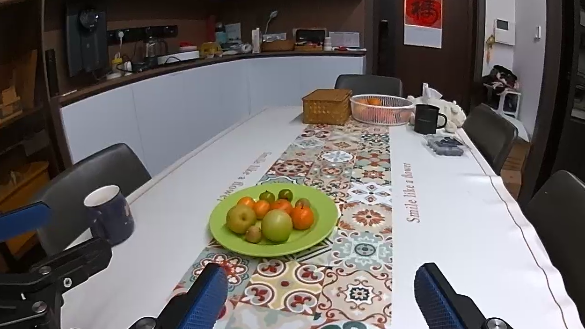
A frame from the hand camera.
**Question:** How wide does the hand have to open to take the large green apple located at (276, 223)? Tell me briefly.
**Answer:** Close to 0.047 m.

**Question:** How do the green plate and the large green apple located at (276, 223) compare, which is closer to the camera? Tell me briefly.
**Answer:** It looks like the large green apple is nearer.

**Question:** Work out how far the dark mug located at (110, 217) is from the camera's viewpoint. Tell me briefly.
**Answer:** Roughly 0.399 m.

